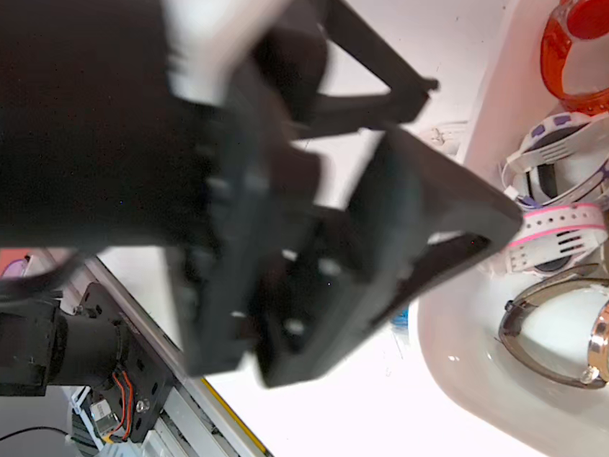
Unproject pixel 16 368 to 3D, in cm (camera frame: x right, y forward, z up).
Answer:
(-24.4, 46.0, -11.4)

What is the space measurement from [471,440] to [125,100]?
0.26 m

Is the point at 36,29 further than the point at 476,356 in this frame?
No

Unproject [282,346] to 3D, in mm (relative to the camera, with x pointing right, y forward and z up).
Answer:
(-5, 134, -30)

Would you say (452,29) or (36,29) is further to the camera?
(452,29)

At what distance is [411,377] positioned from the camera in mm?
313

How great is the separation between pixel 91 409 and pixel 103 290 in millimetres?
119

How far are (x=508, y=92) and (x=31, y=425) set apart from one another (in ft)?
2.05

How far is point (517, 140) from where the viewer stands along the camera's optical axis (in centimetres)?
28.1

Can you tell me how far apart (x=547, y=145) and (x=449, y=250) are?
14.8 cm

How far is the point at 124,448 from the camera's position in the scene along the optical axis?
0.49 m

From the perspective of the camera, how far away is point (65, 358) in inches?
19.11

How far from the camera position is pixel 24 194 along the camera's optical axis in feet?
0.35

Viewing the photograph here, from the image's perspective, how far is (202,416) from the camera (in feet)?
1.44

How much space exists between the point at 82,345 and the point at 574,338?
0.44m

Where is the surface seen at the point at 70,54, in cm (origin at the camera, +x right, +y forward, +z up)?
(-4.5, 10.4, 3.2)

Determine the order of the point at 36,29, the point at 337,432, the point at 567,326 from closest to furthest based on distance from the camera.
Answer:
the point at 36,29 < the point at 567,326 < the point at 337,432

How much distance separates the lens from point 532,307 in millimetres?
261

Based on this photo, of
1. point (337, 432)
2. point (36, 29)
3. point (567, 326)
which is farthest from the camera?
point (337, 432)

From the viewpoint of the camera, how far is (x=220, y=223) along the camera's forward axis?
0.371ft

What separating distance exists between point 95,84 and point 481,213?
3.69 inches

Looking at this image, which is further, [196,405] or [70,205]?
[196,405]

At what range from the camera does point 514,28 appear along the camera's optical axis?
27.0 centimetres
